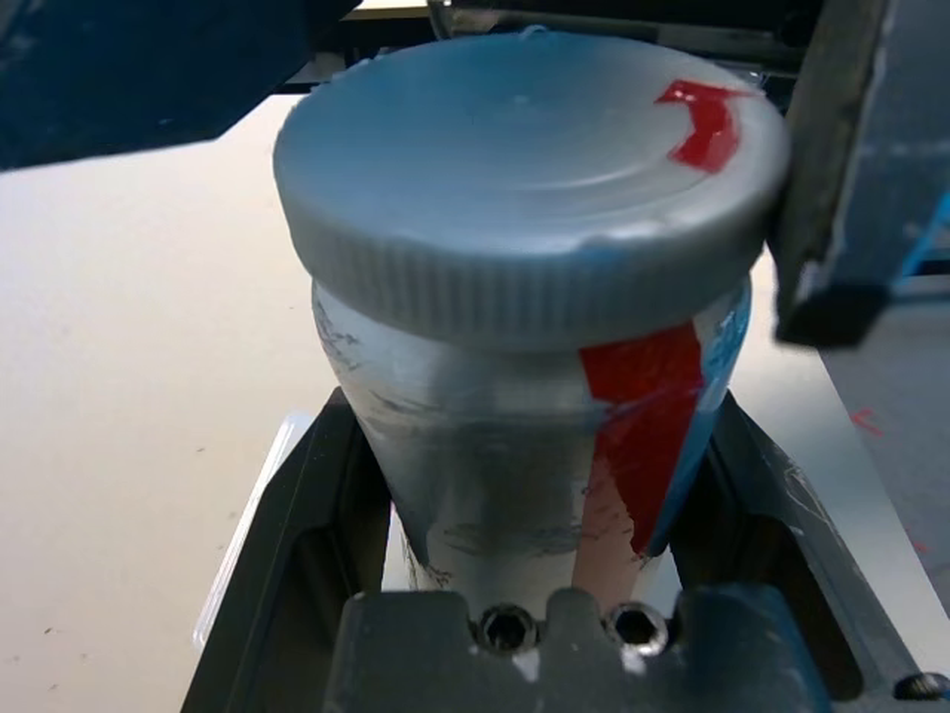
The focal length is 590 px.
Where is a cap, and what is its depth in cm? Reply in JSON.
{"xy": [529, 189], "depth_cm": 5.7}
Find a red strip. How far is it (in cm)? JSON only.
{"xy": [707, 149], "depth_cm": 5.9}
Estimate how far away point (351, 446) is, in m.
0.09
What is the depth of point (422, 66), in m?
0.08
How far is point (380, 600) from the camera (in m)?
0.07
